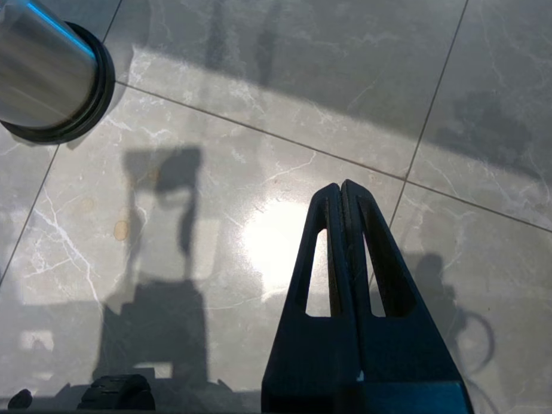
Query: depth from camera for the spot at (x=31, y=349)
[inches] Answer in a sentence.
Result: That's 26.9 inches.
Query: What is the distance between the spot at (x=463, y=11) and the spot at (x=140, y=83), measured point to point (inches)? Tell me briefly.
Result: ~22.8 inches
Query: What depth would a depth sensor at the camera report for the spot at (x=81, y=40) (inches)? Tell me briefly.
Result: About 26.7 inches from the camera.
